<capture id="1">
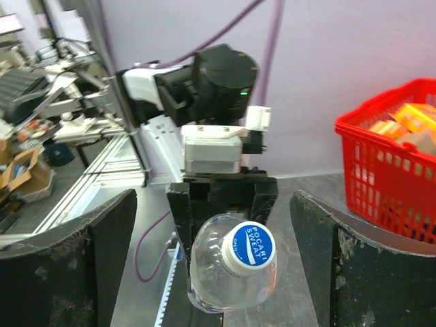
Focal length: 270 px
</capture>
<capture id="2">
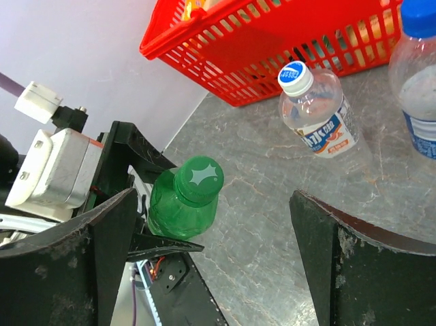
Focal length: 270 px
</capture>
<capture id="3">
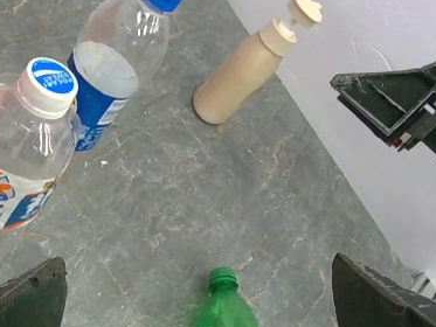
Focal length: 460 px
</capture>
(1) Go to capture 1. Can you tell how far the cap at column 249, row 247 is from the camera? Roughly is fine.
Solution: 160 millimeters.
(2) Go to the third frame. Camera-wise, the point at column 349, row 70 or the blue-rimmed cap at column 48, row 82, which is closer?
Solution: The blue-rimmed cap at column 48, row 82.
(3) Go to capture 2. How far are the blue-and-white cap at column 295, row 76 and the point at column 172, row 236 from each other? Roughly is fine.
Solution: 188 millimeters.
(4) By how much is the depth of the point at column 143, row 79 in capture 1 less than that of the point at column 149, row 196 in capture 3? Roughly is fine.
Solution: 97 millimeters.
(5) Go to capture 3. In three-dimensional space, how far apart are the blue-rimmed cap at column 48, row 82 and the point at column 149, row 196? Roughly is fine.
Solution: 287 millimeters.
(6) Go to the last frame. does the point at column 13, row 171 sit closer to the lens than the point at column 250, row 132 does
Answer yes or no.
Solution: Yes.
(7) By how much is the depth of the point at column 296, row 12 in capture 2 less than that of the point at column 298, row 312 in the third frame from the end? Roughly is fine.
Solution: 131 millimeters.
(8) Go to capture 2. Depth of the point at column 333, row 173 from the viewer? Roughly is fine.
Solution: 393 millimeters.
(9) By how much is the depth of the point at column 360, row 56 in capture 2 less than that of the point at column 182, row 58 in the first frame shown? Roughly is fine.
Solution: 300 millimeters.
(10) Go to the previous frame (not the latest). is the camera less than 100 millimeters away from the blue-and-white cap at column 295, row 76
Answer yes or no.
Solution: No.
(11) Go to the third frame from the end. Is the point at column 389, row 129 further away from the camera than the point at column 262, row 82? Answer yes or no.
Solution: No.
